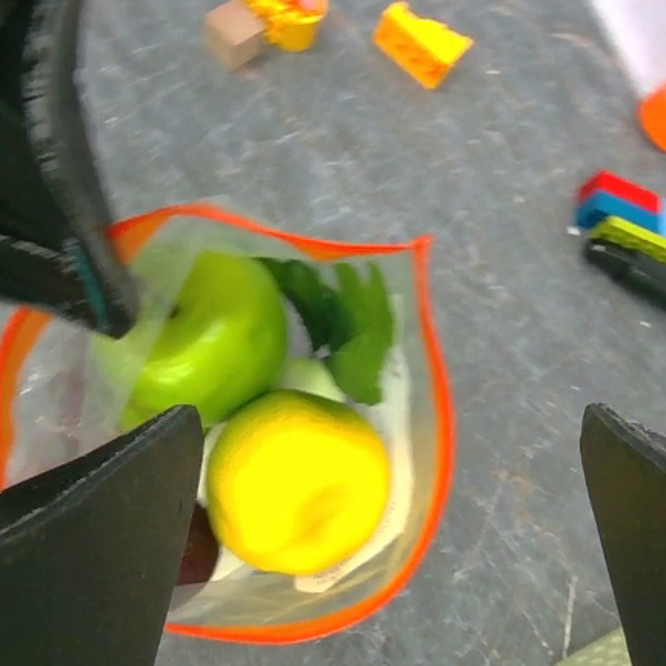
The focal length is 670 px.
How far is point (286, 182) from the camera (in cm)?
47.6
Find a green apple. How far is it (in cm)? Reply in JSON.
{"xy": [199, 357], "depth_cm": 24.8}
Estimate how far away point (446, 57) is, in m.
0.522
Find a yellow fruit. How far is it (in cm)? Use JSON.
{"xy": [299, 469], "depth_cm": 24.8}
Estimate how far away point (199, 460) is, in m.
0.147
